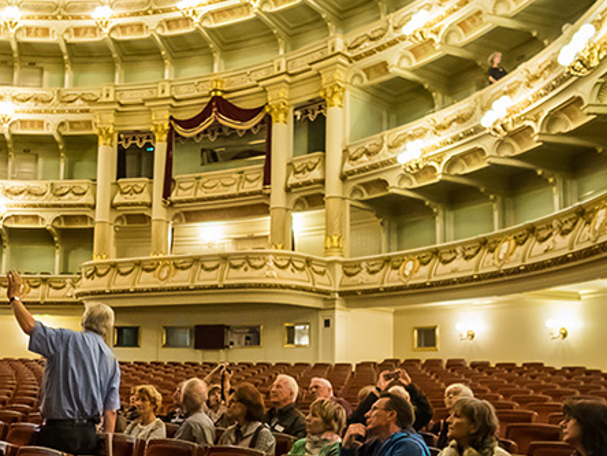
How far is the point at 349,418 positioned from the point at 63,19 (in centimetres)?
1717

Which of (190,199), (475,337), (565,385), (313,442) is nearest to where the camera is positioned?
(313,442)

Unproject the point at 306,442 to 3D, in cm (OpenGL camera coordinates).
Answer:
(2, -115, -366)

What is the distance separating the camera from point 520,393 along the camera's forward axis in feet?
25.0

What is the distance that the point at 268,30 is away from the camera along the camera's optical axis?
19670 mm

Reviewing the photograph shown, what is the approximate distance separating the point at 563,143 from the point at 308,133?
7.50 meters

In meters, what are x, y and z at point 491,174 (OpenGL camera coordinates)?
(3.73, 1.01, -15.33)

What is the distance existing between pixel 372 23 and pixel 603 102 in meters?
8.30

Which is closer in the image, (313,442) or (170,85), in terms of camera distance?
(313,442)

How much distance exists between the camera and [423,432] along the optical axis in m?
5.35

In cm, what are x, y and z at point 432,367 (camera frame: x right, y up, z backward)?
(225, -252, -1276)

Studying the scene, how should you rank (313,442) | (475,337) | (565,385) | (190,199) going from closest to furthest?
(313,442) → (565,385) → (475,337) → (190,199)

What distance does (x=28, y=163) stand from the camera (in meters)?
20.2

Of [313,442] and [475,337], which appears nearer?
[313,442]

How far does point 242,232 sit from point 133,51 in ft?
20.7

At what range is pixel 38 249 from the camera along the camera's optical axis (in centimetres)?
1981

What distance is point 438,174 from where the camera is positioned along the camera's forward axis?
15.3 meters

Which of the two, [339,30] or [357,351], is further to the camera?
[339,30]

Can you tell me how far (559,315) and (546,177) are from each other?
2.79 m

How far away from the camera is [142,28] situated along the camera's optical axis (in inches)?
764

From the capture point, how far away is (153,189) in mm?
18442

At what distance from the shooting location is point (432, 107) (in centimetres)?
1806

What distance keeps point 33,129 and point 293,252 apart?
8.89 metres
